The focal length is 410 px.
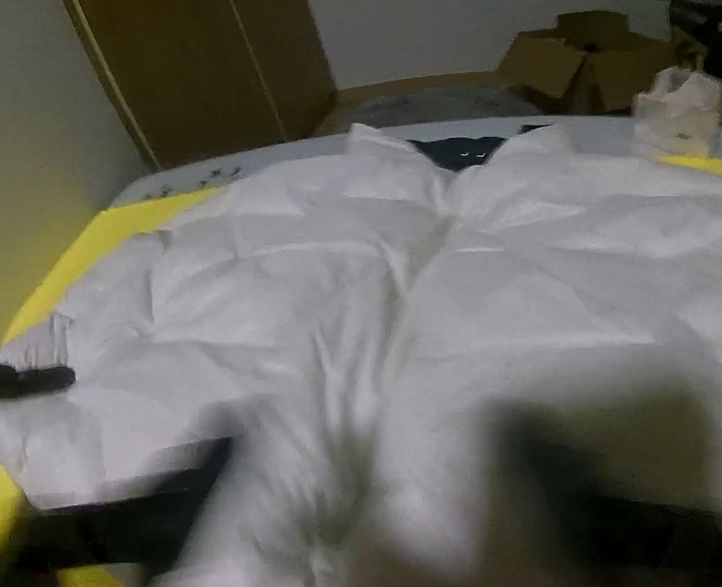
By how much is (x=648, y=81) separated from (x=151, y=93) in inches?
56.93

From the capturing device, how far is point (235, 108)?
3.701ft

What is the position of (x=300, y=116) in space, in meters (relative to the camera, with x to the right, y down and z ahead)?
(-0.240, -0.687, 1.486)

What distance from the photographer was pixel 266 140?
51.04 inches

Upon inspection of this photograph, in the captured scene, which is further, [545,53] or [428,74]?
[428,74]

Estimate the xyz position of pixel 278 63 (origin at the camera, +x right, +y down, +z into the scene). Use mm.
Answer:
(-311, -846, 1322)

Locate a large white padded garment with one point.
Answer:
[515, 296]

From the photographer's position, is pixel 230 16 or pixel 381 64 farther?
pixel 381 64

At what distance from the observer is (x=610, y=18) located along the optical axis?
1040 millimetres

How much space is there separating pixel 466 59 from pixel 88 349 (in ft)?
5.790

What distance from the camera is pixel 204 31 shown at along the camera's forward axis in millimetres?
950

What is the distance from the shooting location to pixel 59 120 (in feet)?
1.931

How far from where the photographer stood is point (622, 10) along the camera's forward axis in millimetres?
1083

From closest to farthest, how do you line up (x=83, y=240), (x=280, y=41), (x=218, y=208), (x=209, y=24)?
(x=218, y=208)
(x=83, y=240)
(x=209, y=24)
(x=280, y=41)

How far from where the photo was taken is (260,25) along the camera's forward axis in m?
1.197

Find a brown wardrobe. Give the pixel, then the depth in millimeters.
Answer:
[180,9], 843 millimeters

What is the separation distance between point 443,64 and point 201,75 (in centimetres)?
108.3

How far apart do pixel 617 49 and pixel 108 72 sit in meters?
1.405

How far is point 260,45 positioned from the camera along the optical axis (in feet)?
3.987

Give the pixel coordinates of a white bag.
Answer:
[680,112]
